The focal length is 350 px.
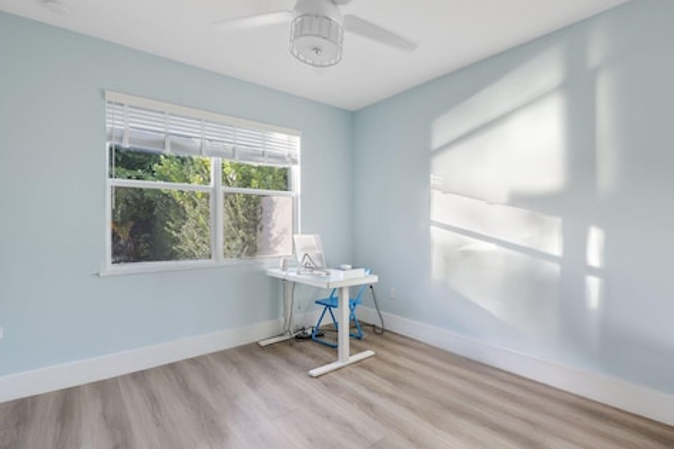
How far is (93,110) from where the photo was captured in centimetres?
303

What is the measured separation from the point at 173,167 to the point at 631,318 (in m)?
3.89

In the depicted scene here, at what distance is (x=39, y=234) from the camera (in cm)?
285

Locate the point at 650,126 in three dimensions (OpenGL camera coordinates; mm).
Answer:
(2029, 634, -2036)

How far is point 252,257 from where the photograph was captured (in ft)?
12.7

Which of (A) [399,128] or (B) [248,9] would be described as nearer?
(B) [248,9]

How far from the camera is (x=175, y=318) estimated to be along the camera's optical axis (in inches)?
132

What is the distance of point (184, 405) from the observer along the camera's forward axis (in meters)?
2.56

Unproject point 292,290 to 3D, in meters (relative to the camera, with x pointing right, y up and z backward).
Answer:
(-0.45, -0.73, -3.93)

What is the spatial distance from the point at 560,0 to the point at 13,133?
3.93 m

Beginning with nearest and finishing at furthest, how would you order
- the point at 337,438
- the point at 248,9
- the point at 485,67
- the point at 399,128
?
the point at 337,438, the point at 248,9, the point at 485,67, the point at 399,128

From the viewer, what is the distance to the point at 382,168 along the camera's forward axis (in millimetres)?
4131

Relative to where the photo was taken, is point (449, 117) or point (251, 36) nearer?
point (251, 36)

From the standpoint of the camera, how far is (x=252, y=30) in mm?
2752

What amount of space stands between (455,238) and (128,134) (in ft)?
10.0

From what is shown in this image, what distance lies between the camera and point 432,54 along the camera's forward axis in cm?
301

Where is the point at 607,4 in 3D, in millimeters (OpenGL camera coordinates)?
(1854, 1494, -2189)

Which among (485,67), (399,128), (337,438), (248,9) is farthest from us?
(399,128)

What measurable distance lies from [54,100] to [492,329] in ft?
13.1

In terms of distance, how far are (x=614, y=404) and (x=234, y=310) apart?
10.9 ft

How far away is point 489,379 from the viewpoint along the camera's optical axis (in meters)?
2.70

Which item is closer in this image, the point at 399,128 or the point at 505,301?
the point at 505,301

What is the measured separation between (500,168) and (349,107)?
7.37 feet
